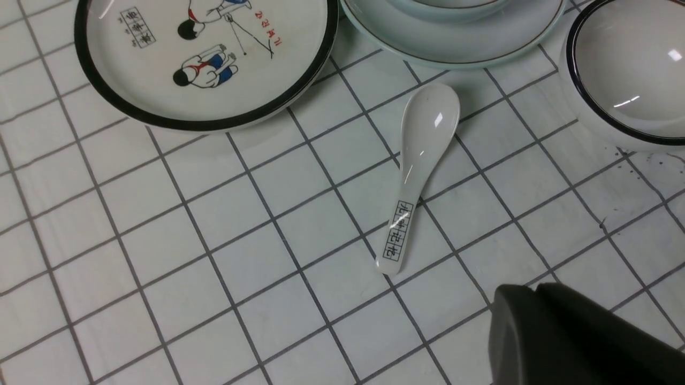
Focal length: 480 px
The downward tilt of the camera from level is 71 degrees.
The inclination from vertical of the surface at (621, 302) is 90 degrees.
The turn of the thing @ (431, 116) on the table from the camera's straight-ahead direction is 17 degrees.
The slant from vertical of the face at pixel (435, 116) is 57 degrees.
